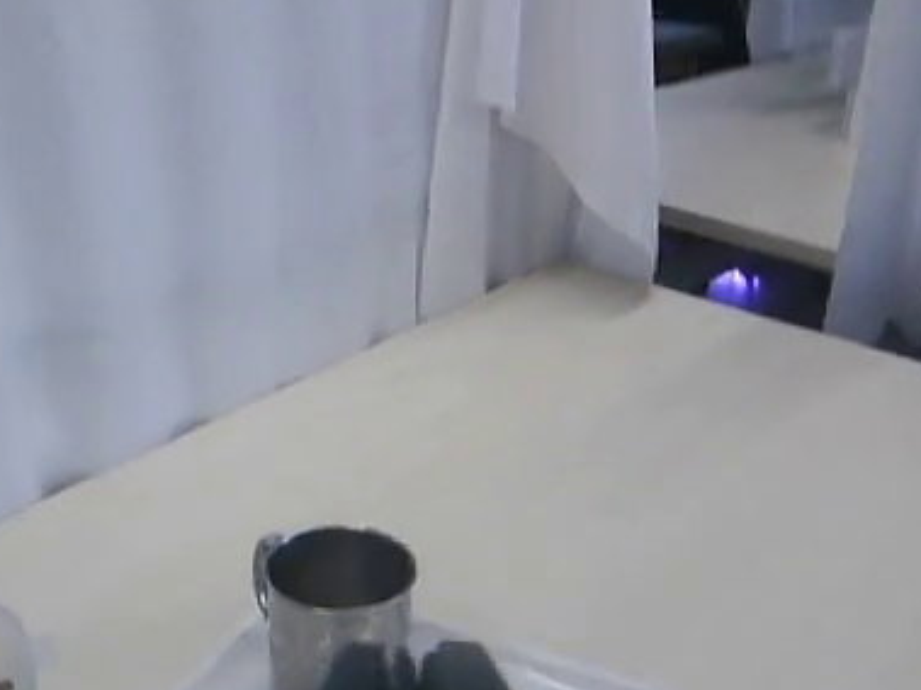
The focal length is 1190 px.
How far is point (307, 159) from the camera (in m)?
0.945
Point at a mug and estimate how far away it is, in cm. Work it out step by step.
Location: (329, 586)
Edges: (268, 629), (409, 604)
Apparent size = √((409 - 268)² + (629 - 604)²) = 143 px
Physical size ≈ 7.6 cm
Distance from the camera = focal length · physical size / apparent size = 1190 · 7.6 / 143 = 63.2 cm
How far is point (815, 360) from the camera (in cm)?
103.8
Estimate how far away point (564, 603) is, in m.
0.733
